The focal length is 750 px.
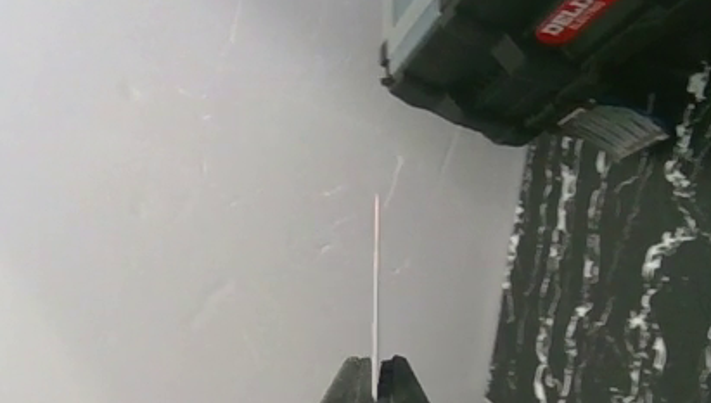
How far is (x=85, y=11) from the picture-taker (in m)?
0.704

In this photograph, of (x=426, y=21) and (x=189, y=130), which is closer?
(x=426, y=21)

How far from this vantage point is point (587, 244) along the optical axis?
683 millimetres

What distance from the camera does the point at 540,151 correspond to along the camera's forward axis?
2.607 ft

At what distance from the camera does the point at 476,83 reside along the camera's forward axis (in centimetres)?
58.9

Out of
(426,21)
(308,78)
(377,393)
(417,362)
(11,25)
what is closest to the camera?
(377,393)

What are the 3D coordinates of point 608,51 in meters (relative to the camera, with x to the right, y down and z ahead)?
(0.167, -0.099, 0.500)

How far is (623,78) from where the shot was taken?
545 millimetres

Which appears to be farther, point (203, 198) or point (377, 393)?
point (203, 198)

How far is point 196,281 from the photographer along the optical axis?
0.755m

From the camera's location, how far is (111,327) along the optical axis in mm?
738

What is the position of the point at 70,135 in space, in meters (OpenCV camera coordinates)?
(-0.263, -0.059, 0.711)

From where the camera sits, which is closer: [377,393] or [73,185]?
[377,393]

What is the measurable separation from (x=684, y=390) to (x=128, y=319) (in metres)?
0.512

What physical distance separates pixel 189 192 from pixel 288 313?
160mm

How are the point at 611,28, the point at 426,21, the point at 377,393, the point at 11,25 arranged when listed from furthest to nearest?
the point at 11,25, the point at 426,21, the point at 611,28, the point at 377,393

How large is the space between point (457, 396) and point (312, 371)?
17.7 centimetres

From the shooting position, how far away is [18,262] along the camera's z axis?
71.0cm

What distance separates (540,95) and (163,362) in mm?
452

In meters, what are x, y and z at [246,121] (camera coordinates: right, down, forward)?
(-0.106, -0.076, 0.751)

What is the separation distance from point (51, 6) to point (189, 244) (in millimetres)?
247

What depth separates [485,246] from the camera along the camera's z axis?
833mm

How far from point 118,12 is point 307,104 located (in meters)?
0.192
